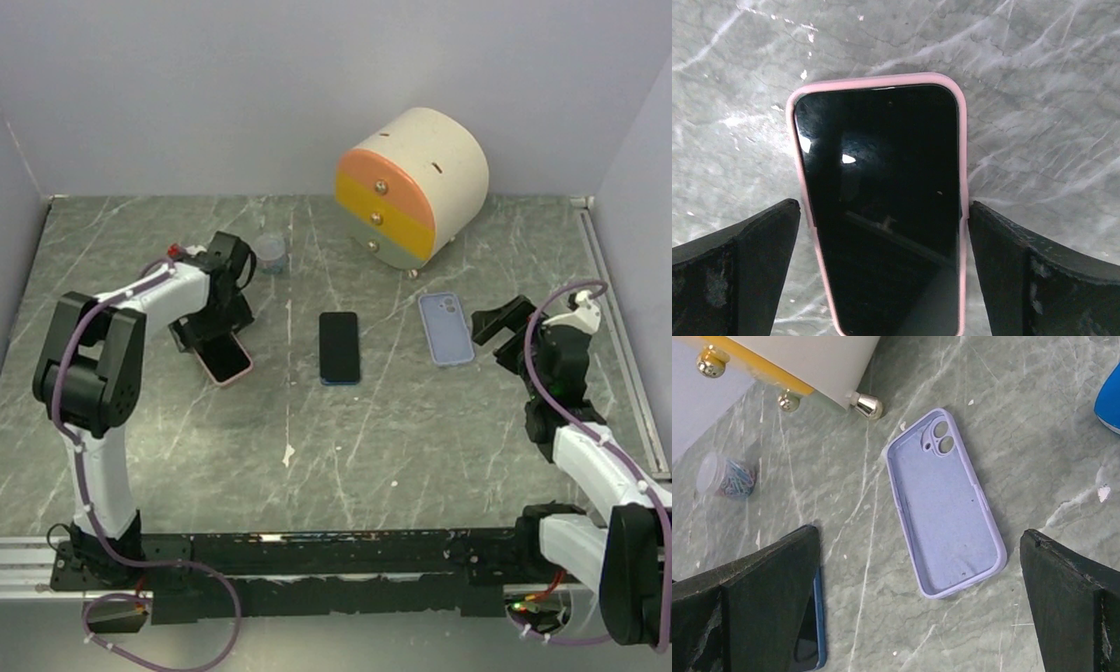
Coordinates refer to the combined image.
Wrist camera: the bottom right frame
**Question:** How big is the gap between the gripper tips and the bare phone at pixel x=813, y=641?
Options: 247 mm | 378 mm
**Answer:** 247 mm

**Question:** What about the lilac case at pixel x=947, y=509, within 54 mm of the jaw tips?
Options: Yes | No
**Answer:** No

